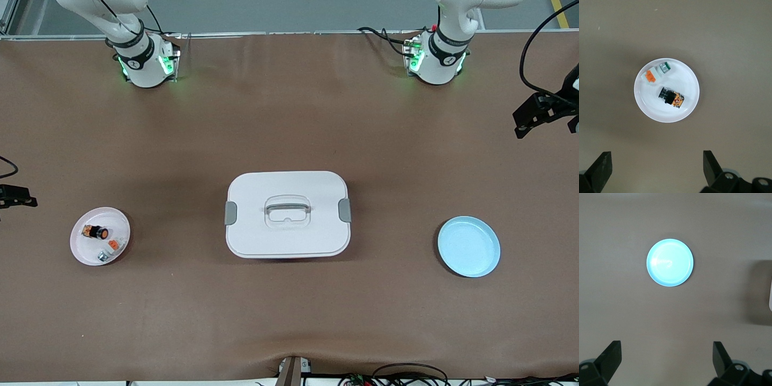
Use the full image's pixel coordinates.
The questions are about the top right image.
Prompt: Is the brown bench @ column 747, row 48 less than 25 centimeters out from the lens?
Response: No

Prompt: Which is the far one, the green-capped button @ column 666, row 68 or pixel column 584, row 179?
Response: The green-capped button @ column 666, row 68

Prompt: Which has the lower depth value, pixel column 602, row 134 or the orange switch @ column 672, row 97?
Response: The orange switch @ column 672, row 97

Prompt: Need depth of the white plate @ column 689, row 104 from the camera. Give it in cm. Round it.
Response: 45 centimeters

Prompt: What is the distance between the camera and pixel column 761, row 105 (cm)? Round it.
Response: 44 centimeters

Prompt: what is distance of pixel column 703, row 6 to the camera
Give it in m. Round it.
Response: 0.39 meters

